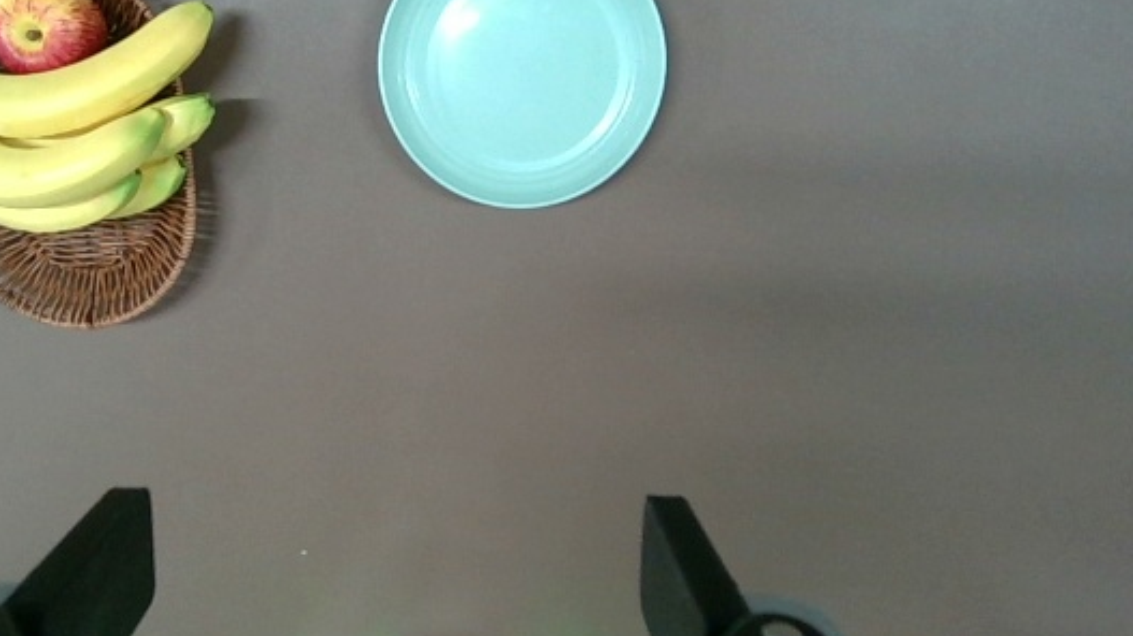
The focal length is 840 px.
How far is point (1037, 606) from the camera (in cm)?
65.8
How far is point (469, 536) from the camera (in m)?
0.688
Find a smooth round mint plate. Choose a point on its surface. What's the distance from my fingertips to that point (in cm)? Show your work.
Where the fingertips would meet: at (399, 543), depth ≈ 16.4 cm
Smooth round mint plate: at (523, 35), depth ≈ 58.9 cm
Ahead = object depth - fingertip depth = 58.9 - 16.4 = 42.5 cm
Right of the fingertips ≈ 6.1 cm
Down from the fingertips ≈ -19.9 cm
Total distance = sqrt(ahead^2 + right^2 + down^2) = sqrt(42.5^2 + 6.1^2 + (-19.9)^2) = 47.3 cm
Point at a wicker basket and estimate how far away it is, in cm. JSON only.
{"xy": [89, 278], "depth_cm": 65.2}
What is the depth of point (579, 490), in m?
0.670
